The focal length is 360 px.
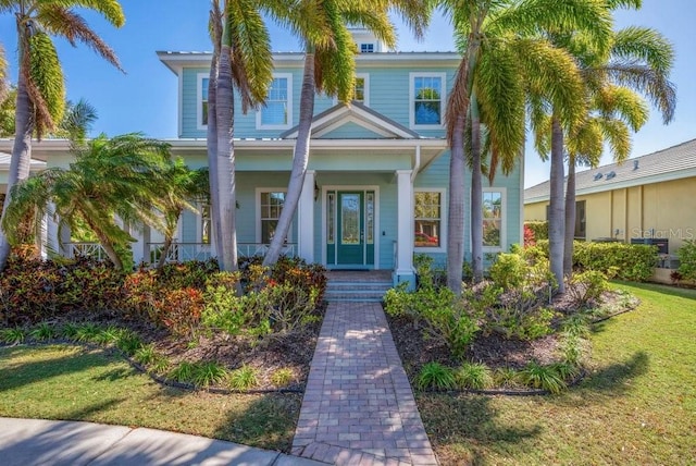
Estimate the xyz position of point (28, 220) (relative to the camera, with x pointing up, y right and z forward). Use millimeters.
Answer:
(251, -6403, 7164)

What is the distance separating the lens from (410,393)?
430 cm

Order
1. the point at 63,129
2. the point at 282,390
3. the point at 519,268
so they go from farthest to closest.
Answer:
1. the point at 63,129
2. the point at 519,268
3. the point at 282,390

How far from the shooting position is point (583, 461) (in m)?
3.08

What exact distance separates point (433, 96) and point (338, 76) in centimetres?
522

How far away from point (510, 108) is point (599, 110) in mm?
4675

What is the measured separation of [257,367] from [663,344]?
6.62 metres

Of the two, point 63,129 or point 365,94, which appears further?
point 63,129

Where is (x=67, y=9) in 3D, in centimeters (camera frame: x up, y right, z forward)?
(513, -643, 820)

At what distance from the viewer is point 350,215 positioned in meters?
12.1

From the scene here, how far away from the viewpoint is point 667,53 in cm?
866

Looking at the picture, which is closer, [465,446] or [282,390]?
[465,446]

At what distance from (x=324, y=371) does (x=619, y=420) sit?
11.0 feet

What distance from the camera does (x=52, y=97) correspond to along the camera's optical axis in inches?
328

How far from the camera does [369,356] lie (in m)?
5.50

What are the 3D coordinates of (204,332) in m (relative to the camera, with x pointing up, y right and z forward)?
(-1.57, -2.26, 5.65)

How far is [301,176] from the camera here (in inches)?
310

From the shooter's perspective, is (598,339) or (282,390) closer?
(282,390)

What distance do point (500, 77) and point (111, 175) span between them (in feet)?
25.8

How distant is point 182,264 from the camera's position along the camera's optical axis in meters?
8.53

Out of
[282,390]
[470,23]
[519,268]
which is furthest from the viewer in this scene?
[519,268]

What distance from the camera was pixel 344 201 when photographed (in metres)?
12.1

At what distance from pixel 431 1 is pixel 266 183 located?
7.08 m
